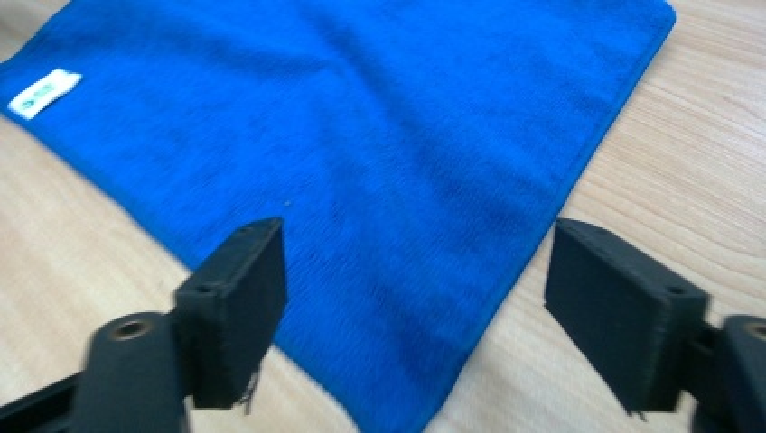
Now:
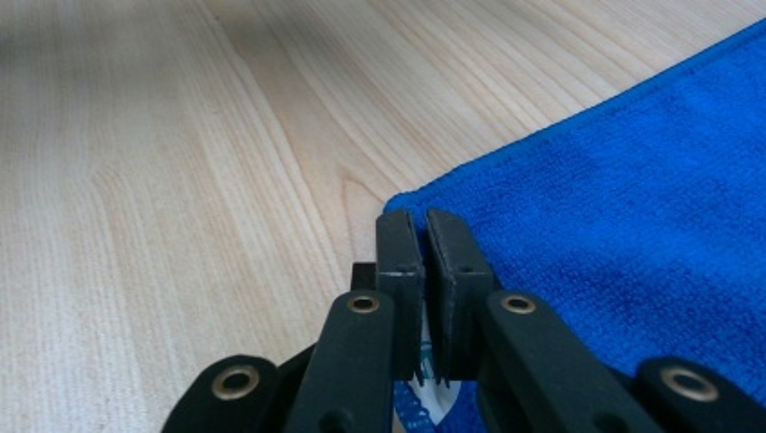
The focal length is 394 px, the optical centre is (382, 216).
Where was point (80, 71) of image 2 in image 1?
out of view
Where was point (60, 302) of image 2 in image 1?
out of view
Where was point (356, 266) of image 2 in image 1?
out of view
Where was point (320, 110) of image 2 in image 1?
out of view
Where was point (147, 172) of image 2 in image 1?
out of view
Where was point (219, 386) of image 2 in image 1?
on the gripper
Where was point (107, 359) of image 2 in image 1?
out of view
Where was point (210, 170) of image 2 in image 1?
out of view
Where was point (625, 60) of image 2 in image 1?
out of view
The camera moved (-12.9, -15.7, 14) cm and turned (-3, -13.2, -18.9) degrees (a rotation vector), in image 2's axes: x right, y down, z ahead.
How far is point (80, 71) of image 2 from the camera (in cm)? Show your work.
Match in image 1: out of view, so can't triangulate
Depth by eye ≈ 17.0 cm
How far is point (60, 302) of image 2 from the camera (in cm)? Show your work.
Match in image 1: out of view, so can't triangulate
Depth by eye ≈ 11.4 cm
